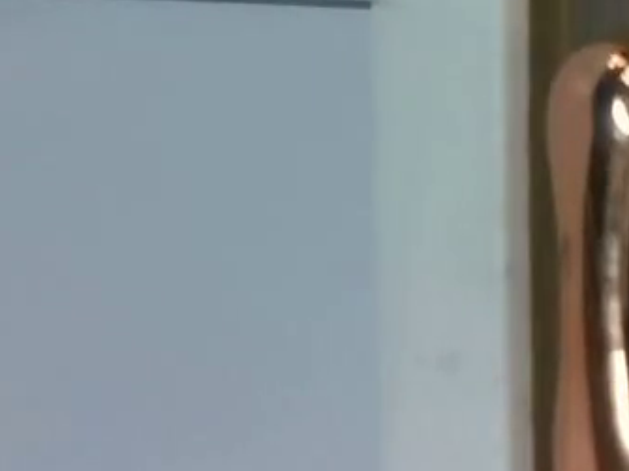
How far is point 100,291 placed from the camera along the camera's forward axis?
373 millimetres

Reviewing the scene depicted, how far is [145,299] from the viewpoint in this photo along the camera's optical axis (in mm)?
381

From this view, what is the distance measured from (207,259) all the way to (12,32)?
0.096m

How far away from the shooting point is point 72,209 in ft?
1.188

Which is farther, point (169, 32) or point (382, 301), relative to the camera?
point (382, 301)

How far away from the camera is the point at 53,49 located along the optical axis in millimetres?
345

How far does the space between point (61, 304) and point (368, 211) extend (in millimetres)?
107

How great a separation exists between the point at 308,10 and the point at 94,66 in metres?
0.070

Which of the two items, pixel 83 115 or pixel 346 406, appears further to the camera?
pixel 346 406

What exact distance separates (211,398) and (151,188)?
80 mm

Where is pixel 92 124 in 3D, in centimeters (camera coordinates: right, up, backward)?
(-6.7, 3.4, -35.7)

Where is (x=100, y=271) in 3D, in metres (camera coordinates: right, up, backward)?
(-0.067, -0.011, -0.371)

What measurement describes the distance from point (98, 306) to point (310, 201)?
0.254ft

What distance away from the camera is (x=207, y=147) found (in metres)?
0.373

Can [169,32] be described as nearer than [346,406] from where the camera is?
Yes

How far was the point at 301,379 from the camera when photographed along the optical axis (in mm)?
414

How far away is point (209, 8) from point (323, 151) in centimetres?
6.3

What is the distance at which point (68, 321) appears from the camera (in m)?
0.372

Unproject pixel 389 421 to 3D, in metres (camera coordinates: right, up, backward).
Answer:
(0.028, -0.070, -0.434)

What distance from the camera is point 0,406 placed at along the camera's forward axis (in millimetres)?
372

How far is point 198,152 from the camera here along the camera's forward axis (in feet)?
1.221
